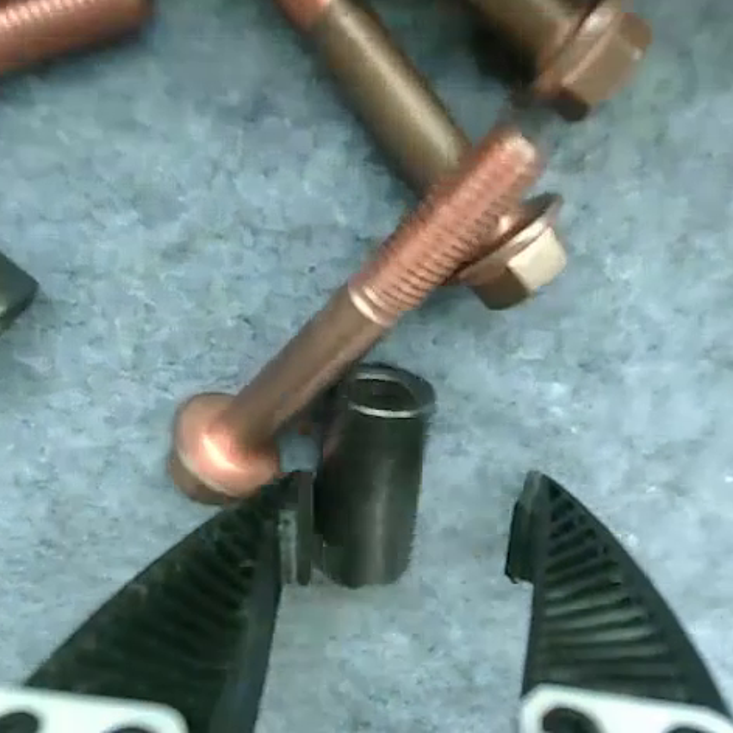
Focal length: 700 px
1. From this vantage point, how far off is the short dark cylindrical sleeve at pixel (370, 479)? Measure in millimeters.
110 millimeters
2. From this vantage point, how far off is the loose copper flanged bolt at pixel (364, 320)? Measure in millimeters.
99 millimeters
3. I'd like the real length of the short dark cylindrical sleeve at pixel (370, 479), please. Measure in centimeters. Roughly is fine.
4 centimeters
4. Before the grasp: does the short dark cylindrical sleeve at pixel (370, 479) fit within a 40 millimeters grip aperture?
yes
